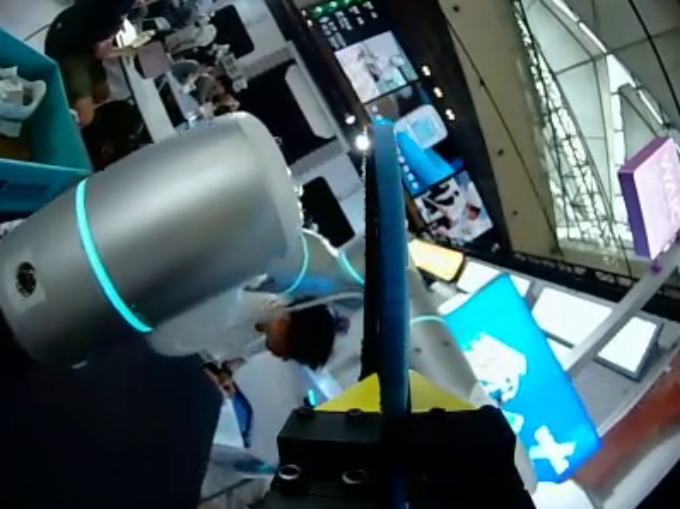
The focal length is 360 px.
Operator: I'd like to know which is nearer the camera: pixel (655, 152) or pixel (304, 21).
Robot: pixel (655, 152)
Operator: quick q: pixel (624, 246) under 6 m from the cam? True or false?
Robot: true
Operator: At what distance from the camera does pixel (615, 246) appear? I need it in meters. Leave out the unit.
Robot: 4.10
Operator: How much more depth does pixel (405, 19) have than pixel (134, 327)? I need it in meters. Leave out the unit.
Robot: 5.40
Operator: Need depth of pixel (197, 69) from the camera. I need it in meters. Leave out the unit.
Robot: 3.10
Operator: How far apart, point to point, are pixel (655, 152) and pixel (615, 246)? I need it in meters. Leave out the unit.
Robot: 3.47
